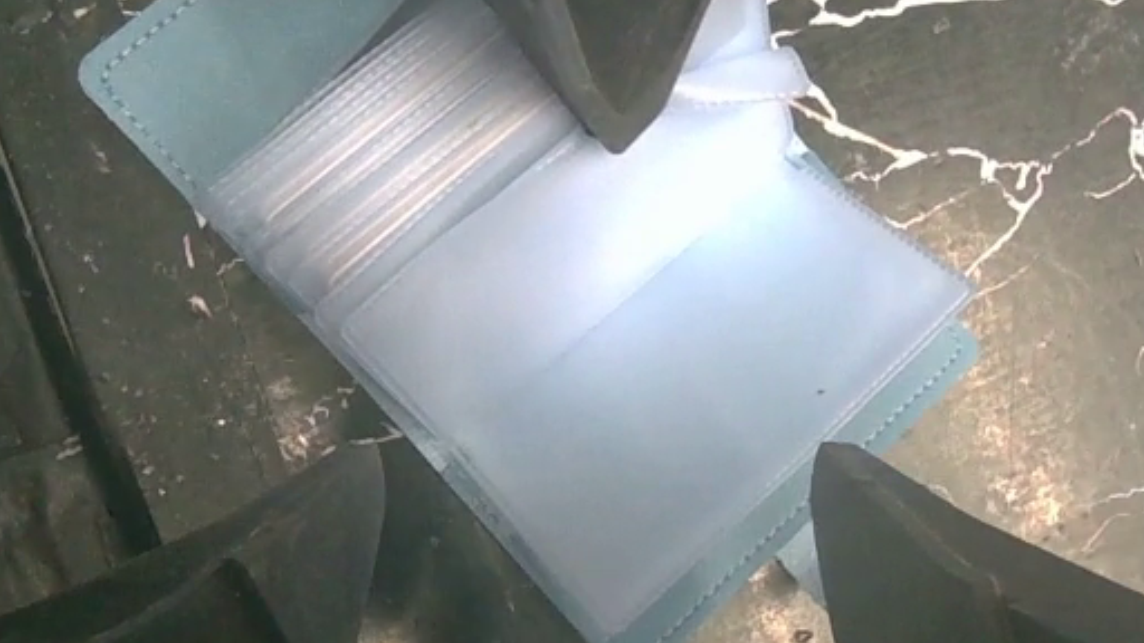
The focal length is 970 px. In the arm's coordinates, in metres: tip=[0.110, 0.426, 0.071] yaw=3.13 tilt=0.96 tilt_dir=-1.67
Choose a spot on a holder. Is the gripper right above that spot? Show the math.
Holder: pixel (664, 373)
Spot straight below the gripper: (540, 446)
Error right in the picture ≈ 0.024 m
Error up in the picture ≈ 0.013 m
Picture right, in the arm's axes = (cos(yaw), sin(yaw)) = (cos(3.13), sin(3.13)) = (-1.000, 0.012)
Picture up, in the arm's axes = (-sin(yaw), cos(yaw)) = (-0.012, -1.000)
Move = error right * picture right + error up * picture up = 0.024 * (-1.000, 0.012) + 0.013 * (-0.012, -1.000) = (-0.024, -0.013) m
Target = tip + move = (0.110, 0.426) + (-0.024, -0.013) = (0.086, 0.413) m
Distance to move = sqrt((-0.024)^2 + (-0.013)^2) = 0.027 m
Lined up (within 0.02 m)? 0.027 >= 0.02, so no
